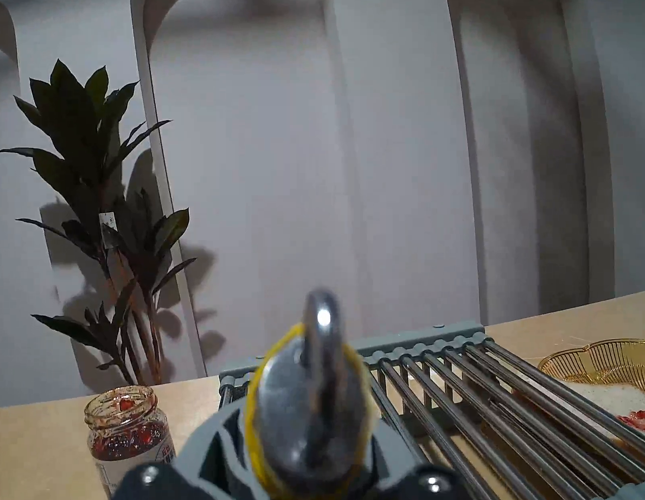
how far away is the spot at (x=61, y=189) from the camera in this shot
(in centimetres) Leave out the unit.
122.9
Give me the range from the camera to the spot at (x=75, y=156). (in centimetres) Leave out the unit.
119.5
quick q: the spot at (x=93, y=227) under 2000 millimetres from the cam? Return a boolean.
true
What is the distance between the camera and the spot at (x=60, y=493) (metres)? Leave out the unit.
0.272
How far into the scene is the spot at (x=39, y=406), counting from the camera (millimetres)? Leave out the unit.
444
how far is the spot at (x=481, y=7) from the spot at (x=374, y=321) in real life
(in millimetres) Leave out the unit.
1610
